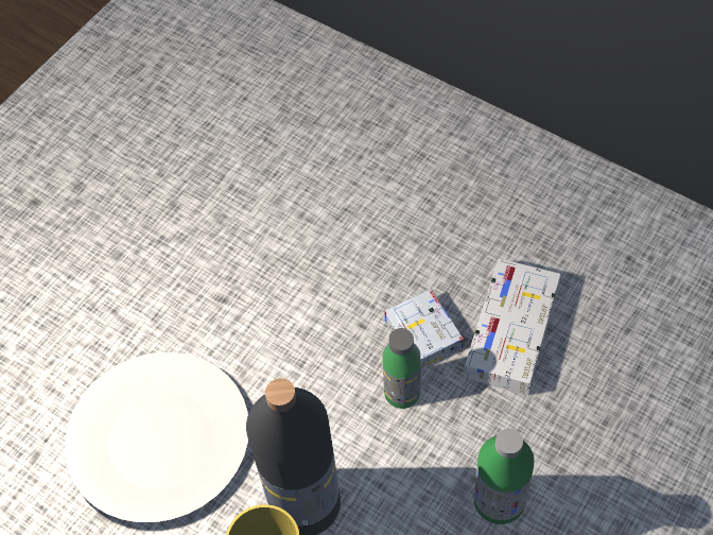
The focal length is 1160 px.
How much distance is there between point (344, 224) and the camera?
1.652 metres

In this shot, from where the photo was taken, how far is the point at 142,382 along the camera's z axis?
1522mm

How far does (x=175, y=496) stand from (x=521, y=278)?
530 millimetres

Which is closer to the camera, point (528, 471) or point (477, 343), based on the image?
point (528, 471)

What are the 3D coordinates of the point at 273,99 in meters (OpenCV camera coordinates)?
(-0.127, -0.257, 1.780)

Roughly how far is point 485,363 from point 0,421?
0.630 metres

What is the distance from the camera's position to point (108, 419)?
1.500 metres

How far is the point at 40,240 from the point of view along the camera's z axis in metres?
1.660

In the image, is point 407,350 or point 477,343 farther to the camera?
point 477,343

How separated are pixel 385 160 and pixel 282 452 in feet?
2.039

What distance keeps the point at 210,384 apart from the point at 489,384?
1.188ft

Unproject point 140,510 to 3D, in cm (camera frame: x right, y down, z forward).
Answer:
(-26.3, 29.5, 142.3)

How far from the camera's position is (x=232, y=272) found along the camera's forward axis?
1618 mm

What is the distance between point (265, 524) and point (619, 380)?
0.493m

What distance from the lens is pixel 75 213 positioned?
5.520 ft

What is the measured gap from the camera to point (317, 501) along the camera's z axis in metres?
1.330

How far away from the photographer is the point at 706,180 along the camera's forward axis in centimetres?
160.0

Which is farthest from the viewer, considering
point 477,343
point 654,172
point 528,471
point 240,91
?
point 240,91

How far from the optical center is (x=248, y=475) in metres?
1.458

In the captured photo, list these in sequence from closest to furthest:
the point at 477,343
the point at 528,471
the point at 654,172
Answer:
1. the point at 528,471
2. the point at 477,343
3. the point at 654,172

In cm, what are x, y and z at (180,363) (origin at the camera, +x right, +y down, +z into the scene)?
(-22.9, 12.5, 152.5)

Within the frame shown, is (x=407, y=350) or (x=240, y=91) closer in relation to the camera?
(x=407, y=350)

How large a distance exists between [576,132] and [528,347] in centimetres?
37.0
